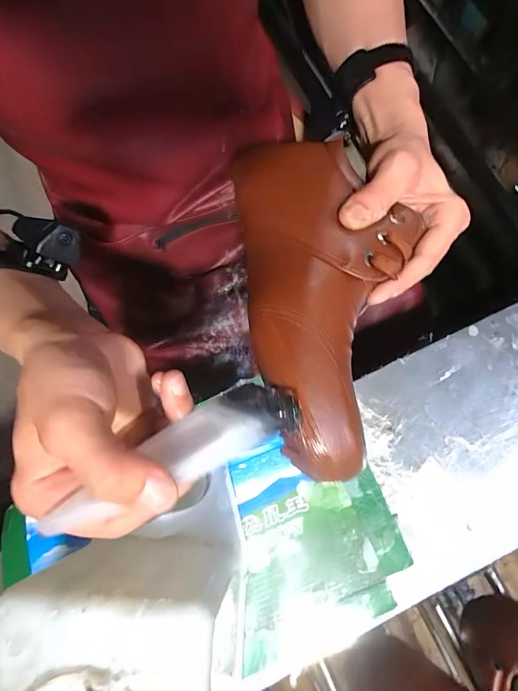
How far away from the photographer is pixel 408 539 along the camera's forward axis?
35.5cm

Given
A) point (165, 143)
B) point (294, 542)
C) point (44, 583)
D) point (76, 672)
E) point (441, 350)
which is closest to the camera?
point (76, 672)

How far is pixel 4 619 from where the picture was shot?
0.203m

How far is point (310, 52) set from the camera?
1.457 ft

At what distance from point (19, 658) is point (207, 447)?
157 millimetres

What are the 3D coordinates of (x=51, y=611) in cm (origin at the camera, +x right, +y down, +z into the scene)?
(-11.7, 15.0, 20.5)

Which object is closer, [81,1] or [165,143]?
[81,1]

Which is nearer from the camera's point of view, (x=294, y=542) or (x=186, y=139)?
(x=186, y=139)

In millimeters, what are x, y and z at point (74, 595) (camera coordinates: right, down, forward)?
(-107, 146, 211)

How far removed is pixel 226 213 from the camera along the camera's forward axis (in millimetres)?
464

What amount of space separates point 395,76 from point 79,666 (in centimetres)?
48.8

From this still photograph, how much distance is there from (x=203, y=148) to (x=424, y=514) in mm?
412

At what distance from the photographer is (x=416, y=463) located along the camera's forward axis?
0.378 m

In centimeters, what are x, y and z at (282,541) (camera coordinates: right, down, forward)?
(2.3, 19.3, 35.6)

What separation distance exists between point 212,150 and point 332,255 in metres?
0.176

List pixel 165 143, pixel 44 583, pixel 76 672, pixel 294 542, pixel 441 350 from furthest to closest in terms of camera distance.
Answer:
1. pixel 441 350
2. pixel 294 542
3. pixel 165 143
4. pixel 44 583
5. pixel 76 672

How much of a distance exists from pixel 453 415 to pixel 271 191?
0.300m

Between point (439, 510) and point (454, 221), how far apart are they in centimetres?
27.7

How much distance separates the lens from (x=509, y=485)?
0.372 metres

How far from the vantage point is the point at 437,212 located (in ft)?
0.923

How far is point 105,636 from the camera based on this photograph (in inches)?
7.88

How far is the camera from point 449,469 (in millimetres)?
377
